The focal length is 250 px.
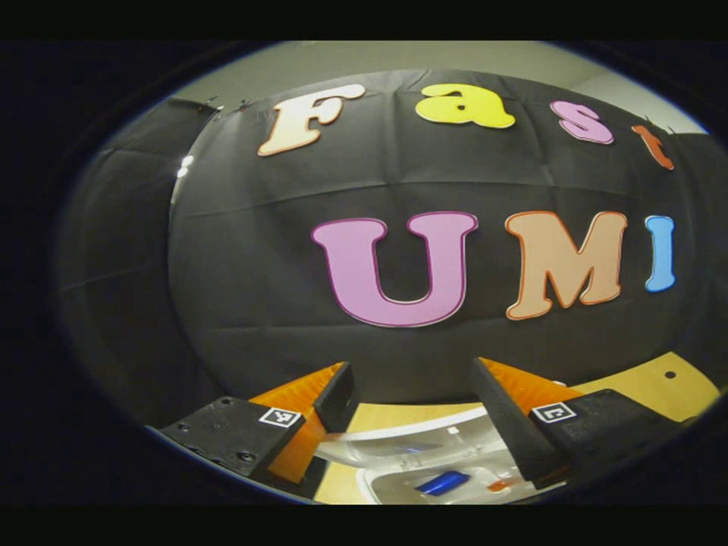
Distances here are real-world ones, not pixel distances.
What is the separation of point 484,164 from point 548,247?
9.64 inches

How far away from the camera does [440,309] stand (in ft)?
1.55

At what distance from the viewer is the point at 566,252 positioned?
379 mm

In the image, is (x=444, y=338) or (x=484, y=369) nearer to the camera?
(x=484, y=369)

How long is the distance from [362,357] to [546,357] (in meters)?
0.47

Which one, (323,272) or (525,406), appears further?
(323,272)

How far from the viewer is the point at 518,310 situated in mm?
433

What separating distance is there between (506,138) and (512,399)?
1.881ft

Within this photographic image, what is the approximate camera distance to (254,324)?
1.873 feet

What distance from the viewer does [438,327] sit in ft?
1.60

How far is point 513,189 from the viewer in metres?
0.40

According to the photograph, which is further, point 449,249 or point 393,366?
point 393,366

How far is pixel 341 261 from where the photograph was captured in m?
0.51

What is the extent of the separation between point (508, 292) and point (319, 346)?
455mm

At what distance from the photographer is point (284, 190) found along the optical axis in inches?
20.64

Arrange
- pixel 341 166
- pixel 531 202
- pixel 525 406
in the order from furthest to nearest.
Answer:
pixel 341 166
pixel 531 202
pixel 525 406

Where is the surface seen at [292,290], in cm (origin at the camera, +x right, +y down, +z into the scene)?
(-16.8, 4.4, 54.1)

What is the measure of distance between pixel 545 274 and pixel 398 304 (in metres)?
0.33

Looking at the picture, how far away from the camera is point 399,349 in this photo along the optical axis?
514 mm

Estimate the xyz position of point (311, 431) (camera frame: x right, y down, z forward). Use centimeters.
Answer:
(-2.7, 7.7, 8.2)

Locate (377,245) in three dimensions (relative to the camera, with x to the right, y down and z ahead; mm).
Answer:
(26, -64, 484)

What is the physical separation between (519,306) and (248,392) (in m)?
0.81

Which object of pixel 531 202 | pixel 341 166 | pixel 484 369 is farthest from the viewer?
pixel 341 166
